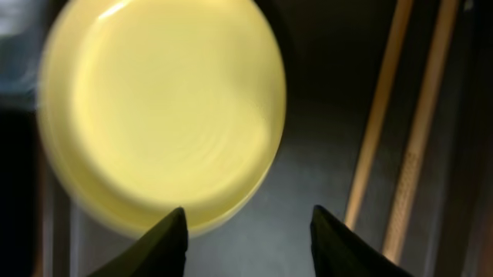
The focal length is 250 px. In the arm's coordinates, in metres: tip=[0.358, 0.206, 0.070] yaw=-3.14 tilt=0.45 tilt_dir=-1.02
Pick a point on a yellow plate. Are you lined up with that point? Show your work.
Yellow plate: at (163, 89)
Where the gripper would land: (272, 184)
Gap right in the picture ≈ -0.080 m
Gap up in the picture ≈ 0.065 m
Picture right, in the arm's axes = (cos(yaw), sin(yaw)) = (cos(-3.14), sin(-3.14)) = (-1.000, -0.002)
Picture up, in the arm's axes = (-sin(yaw), cos(yaw)) = (0.002, -1.000)
Move = gap right × picture right + gap up × picture up = -0.080 × (-1.000, -0.002) + 0.065 × (0.002, -1.000) = (0.080, -0.065) m
New position = tip + move = (0.358, 0.206) + (0.080, -0.065) = (0.438, 0.141) m
Length of the move = √(0.080² + (-0.065)²) = 0.103 m
Lined up (within 0.02 m)? 0.103 ≥ 0.02, so no
